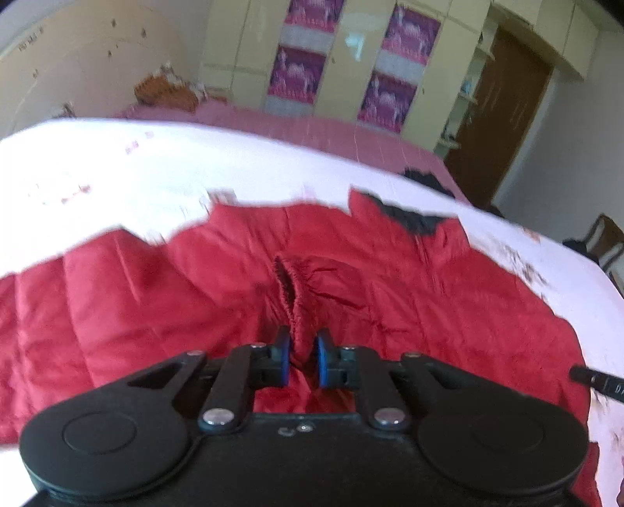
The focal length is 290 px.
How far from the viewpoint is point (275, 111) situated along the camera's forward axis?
2.080 m

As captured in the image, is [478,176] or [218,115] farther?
[478,176]

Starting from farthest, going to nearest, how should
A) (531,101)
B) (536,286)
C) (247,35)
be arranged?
1. (531,101)
2. (247,35)
3. (536,286)

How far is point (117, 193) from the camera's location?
0.912ft

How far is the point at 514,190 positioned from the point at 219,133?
11.012 feet

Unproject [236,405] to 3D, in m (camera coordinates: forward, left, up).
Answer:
(0.064, 0.018, -0.034)

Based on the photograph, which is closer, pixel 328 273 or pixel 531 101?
pixel 328 273

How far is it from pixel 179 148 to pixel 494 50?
3.076 metres

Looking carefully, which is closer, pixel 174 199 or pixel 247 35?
pixel 174 199

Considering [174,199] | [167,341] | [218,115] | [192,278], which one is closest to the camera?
[167,341]

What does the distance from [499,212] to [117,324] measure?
368.5cm

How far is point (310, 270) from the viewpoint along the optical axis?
0.212 meters

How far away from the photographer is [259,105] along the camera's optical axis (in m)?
2.049

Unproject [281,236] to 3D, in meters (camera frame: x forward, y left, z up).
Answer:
(0.264, 0.024, 0.026)

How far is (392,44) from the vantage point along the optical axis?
1647 mm

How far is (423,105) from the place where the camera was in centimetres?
195.0

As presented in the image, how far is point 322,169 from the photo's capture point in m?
0.443

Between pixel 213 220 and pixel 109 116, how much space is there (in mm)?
1327

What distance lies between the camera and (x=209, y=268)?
0.708ft

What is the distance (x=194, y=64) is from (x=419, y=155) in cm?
173.9

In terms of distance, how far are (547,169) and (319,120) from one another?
7.914ft

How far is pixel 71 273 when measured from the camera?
6.70 inches

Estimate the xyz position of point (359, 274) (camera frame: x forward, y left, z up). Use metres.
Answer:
(0.241, -0.043, -0.008)
